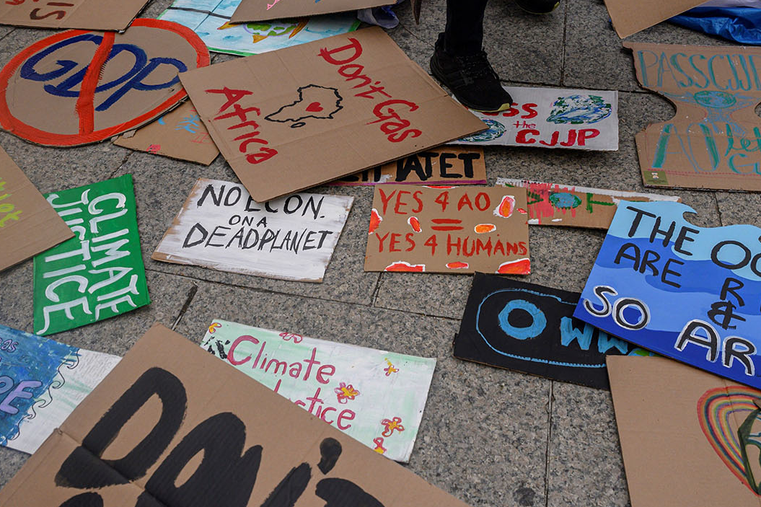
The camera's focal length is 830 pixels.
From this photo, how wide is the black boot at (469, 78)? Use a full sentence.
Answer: The black boot at (469, 78) measures 0.11 metres across.
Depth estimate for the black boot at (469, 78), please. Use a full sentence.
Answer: The black boot at (469, 78) sits 1.84 metres from the camera.
